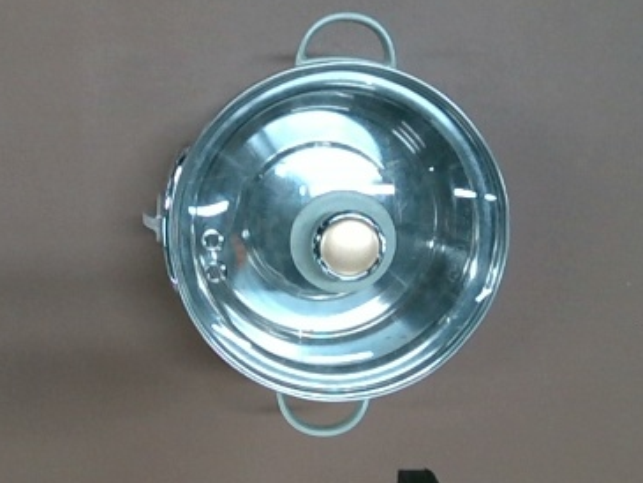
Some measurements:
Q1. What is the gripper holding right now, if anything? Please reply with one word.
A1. Nothing

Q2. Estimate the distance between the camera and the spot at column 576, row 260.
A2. In this image, the depth of the spot at column 576, row 260 is roughly 64.5 cm.

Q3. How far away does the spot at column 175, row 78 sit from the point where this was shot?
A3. The z-distance from the camera to the spot at column 175, row 78 is 58.3 cm.

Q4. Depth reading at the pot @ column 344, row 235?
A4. The pot @ column 344, row 235 appears at a camera distance of 43.0 cm.

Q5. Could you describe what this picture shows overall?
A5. The photo looks down on a round, shiny metal pot with a see-through lid and a knob in the middle. It has a looped handle at the top and another at the bottom, plus a small fitting on the left side. It rests on a plain brownish surface, and a small dark object pokes in at the bottom edge.

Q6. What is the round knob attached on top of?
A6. The knob is on top of the clear lid.

